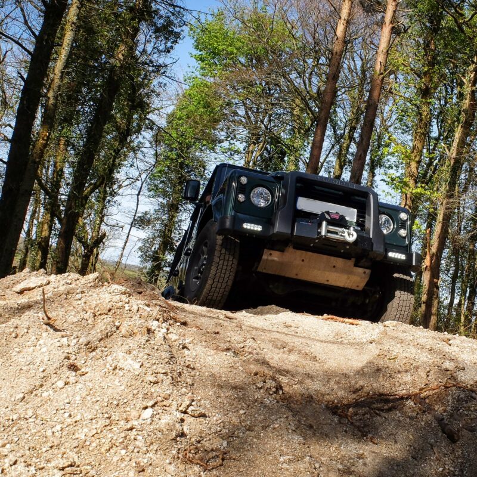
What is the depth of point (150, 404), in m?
2.732
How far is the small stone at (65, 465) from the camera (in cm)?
227.9
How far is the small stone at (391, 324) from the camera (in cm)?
506.6
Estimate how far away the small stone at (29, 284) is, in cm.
423.0
